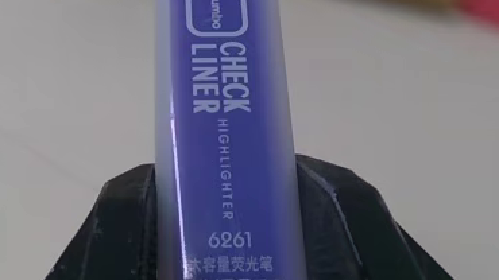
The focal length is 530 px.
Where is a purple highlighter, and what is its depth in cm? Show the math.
Pixel: (220, 98)
Edges: (157, 109), (288, 107)
Apparent span = sqrt((288 - 157)**2 + (109 - 107)**2) = 131 px
Real span ~ 2.4 cm
Distance from the camera = focal length * real span / apparent span = 530 * 2.4 / 131 = 9.7 cm
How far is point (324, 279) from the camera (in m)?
0.08
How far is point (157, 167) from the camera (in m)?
0.09
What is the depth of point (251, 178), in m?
0.09
